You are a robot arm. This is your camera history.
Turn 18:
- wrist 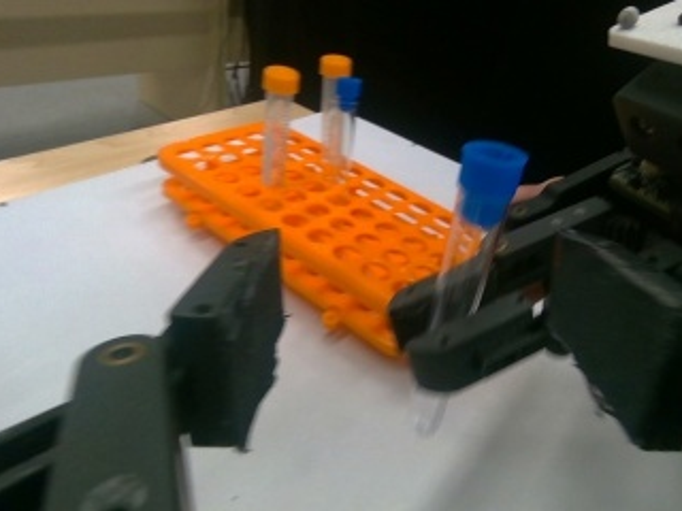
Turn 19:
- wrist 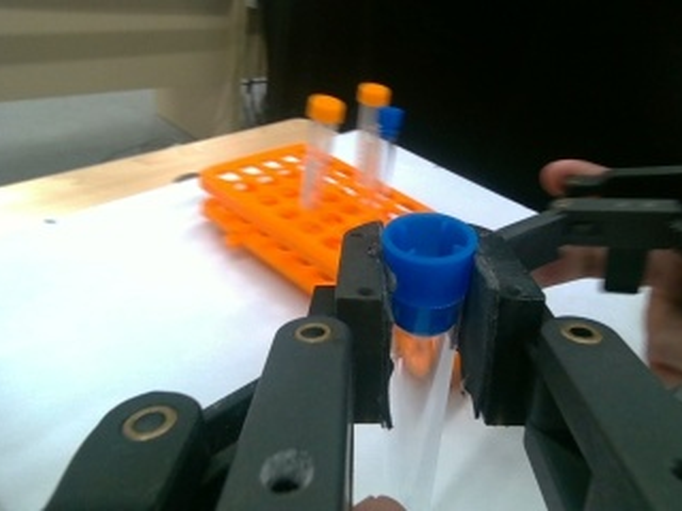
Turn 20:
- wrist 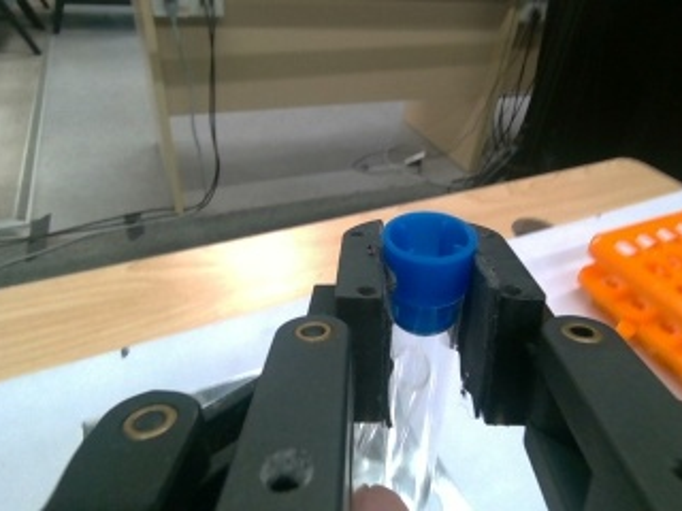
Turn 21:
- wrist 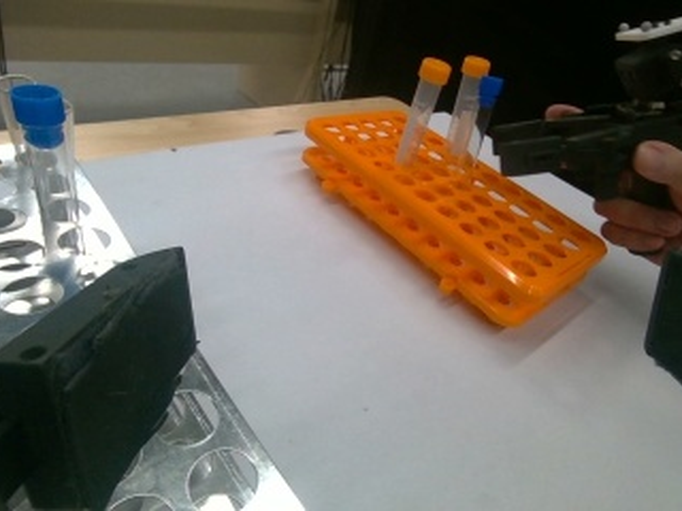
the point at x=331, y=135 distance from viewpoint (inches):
15.2
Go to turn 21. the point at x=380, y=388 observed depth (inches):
10.1
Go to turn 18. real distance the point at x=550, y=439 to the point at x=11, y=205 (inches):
15.8
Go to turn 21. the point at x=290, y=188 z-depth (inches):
15.8
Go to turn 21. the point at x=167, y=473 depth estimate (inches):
5.1
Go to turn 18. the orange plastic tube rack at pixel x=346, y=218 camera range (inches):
12.5
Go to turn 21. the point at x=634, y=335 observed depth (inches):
13.4
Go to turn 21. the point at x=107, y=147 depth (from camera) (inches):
16.7
